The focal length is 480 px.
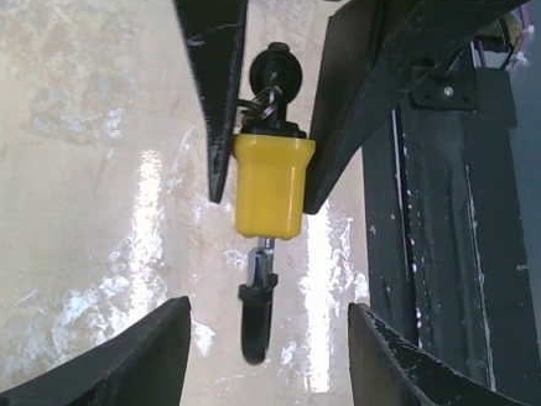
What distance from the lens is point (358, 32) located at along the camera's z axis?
0.471 ft

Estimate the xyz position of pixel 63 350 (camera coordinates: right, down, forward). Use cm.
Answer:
(-15.7, 11.2, 36.6)

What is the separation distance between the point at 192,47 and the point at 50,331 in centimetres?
31.4

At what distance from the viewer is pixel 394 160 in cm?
45.9

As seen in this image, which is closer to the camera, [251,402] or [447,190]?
[251,402]

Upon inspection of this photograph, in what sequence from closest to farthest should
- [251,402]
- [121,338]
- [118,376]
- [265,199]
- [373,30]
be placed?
[118,376]
[121,338]
[373,30]
[265,199]
[251,402]

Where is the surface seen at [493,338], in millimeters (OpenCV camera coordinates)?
(194, 118, 402)

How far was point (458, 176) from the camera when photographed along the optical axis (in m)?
0.454

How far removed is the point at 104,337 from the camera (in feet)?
1.222

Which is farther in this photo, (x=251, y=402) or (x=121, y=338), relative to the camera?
(x=251, y=402)

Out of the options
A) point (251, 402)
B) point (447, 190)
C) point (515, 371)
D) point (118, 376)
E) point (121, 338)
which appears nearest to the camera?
point (118, 376)

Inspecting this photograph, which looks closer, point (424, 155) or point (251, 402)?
point (251, 402)

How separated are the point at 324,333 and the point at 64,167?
0.258 metres

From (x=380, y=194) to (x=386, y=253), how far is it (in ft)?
0.181

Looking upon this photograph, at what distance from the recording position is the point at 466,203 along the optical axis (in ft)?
1.460

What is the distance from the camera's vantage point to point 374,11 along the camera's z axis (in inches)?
5.23

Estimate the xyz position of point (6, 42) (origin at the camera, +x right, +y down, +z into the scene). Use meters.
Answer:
(-0.234, -0.142, 0.446)

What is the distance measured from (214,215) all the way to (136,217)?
64 mm

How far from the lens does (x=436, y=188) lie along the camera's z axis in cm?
44.8

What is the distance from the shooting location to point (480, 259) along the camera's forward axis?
1.393 feet

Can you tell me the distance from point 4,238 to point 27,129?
96 millimetres

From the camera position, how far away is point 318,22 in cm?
49.8

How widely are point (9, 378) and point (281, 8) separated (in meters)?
0.409
